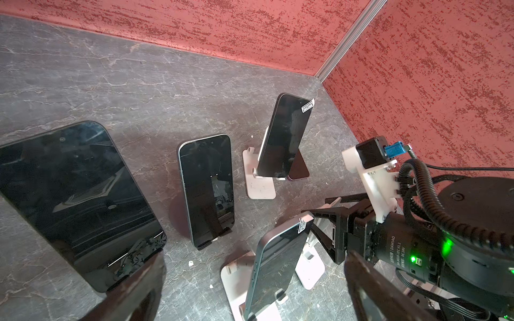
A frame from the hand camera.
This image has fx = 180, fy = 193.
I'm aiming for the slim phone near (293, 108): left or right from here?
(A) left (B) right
B
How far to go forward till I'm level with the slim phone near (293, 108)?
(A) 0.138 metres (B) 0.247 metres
B
